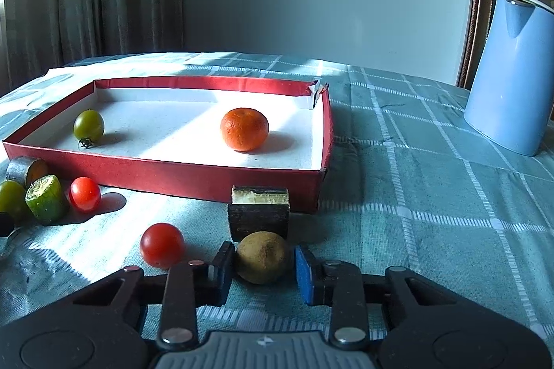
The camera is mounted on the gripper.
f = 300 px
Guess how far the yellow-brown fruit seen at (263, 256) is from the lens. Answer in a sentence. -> The distance between the lens and the yellow-brown fruit seen at (263, 256) is 13.0 centimetres.
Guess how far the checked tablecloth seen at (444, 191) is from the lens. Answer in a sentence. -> The distance between the lens and the checked tablecloth seen at (444, 191) is 22.4 centimetres.
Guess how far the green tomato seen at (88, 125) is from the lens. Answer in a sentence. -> The distance between the lens and the green tomato seen at (88, 125) is 25.7 centimetres.
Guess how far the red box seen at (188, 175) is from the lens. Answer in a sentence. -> The distance between the lens and the red box seen at (188, 175) is 19.6 centimetres.
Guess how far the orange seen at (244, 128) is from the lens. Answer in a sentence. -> The distance between the lens and the orange seen at (244, 128) is 25.0 centimetres.
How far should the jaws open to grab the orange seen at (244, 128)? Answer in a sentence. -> From the image, the width of the orange seen at (244, 128) is estimated at 4.3 centimetres.
